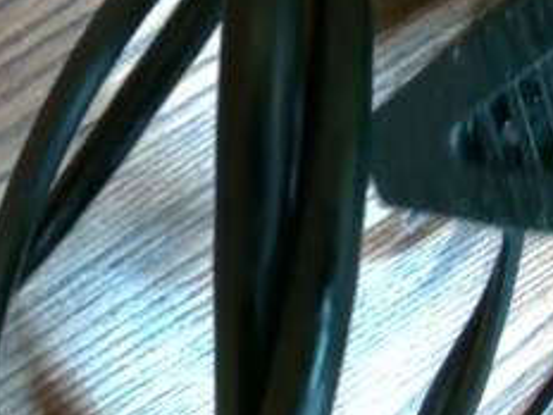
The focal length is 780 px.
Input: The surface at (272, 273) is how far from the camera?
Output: Around 2.6 inches
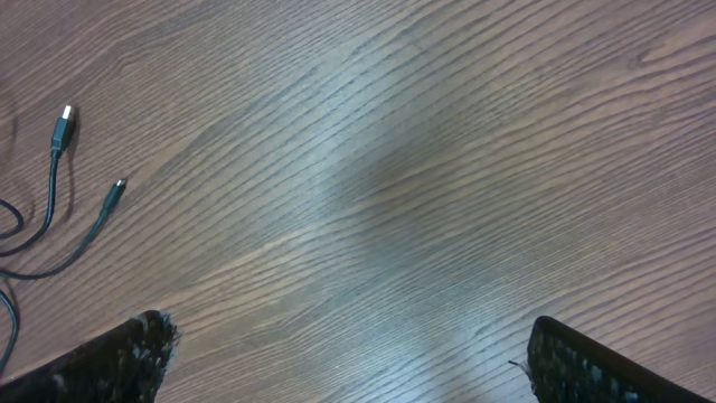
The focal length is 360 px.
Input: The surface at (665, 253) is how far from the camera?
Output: Around 12.7 inches
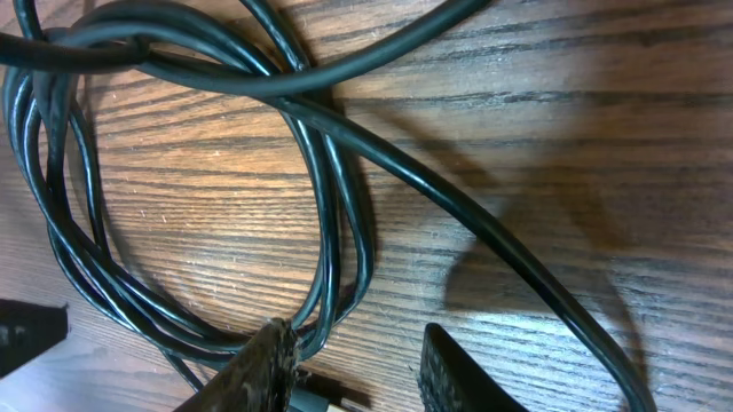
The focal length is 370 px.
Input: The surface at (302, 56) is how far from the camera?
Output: Around 3.4 inches
